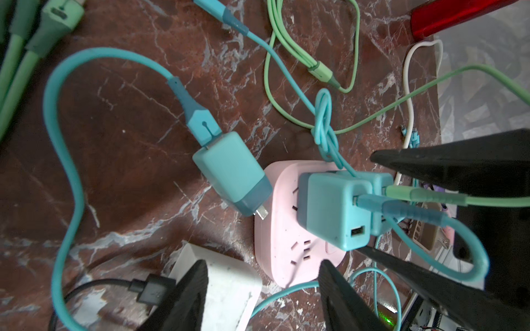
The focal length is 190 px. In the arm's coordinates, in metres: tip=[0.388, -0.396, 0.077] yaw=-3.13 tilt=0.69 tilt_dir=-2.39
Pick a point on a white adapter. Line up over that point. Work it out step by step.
White adapter: at (234, 280)
Where the gripper would land: (220, 231)
Offset right in the picture ≈ 0.000 m
Offset up in the picture ≈ -0.022 m
Picture right, in the arm's axes = (cos(yaw), sin(yaw)) = (cos(-3.13), sin(-3.13)) = (-1.000, -0.012)
Picture up, in the arm's axes = (-sin(yaw), cos(yaw)) = (0.012, -1.000)
Move = offset right × picture right + offset up × picture up = 0.000 × (-1.000, -0.012) + (-0.022) × (0.012, -1.000) = (0.000, 0.022) m
Target = tip + move = (0.388, -0.396) + (0.000, 0.022) = (0.388, -0.374) m
Length of the move = √(0.000² + 0.022²) = 0.022 m
Already lined up (within 0.02 m)? 0.022 ≥ 0.02, so no
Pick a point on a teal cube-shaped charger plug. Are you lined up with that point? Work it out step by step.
Teal cube-shaped charger plug: at (227, 163)
Where the gripper would land: (220, 231)
Offset right in the picture ≈ -0.009 m, after correcting for the viewing angle (in raw pixels, the point is right of the landing spot)
Offset up in the picture ≈ 0.051 m
Picture right, in the arm's axes = (cos(yaw), sin(yaw)) = (cos(-3.13), sin(-3.13)) = (-1.000, -0.012)
Picture up, in the arm's axes = (-sin(yaw), cos(yaw)) = (0.012, -1.000)
Move = offset right × picture right + offset up × picture up = -0.009 × (-1.000, -0.012) + 0.051 × (0.012, -1.000) = (0.010, -0.051) m
Target = tip + move = (0.388, -0.396) + (0.010, -0.051) = (0.398, -0.447) m
Length of the move = √(0.010² + (-0.051)²) = 0.052 m
Lined up (within 0.02 m)? 0.052 ≥ 0.02, so no
